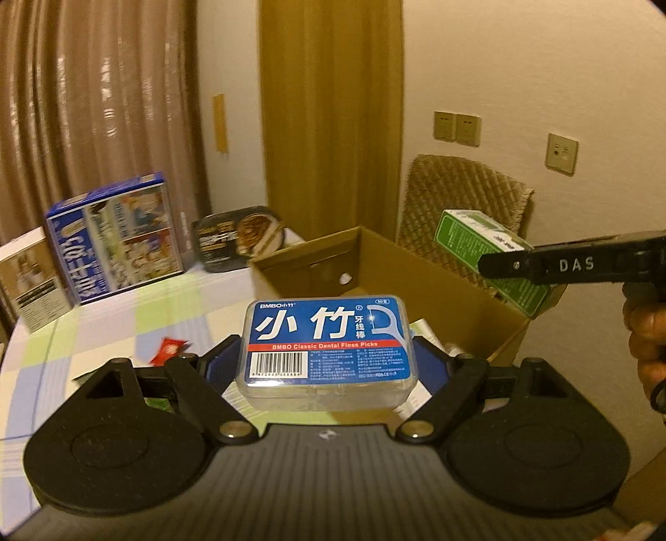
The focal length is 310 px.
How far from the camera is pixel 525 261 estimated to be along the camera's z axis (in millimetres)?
171

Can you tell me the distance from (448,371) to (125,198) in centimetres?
62.6

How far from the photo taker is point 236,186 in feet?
3.422

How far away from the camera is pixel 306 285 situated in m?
0.522

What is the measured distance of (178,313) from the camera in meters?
0.534

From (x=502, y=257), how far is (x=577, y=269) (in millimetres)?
59

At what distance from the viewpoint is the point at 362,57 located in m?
0.773

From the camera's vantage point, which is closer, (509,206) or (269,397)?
(269,397)

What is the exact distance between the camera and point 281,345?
0.132 meters

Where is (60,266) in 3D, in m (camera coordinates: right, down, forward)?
(-0.559, 0.003, 0.474)

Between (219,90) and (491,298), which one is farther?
(219,90)

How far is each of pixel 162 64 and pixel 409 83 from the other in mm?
1095

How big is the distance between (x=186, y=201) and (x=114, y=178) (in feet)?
1.305

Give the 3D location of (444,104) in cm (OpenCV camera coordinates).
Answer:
(35.2, -48.2, 80.0)

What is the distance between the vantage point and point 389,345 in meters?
0.131

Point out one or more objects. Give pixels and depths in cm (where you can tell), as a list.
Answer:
- carton (416, 274): 45.7 cm
- red sachet (168, 349)
- floss box (327, 343): 13.2 cm
- table (124, 316): 51.7 cm

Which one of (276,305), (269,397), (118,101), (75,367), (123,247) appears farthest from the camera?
(118,101)

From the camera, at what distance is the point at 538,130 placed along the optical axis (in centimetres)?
58.9
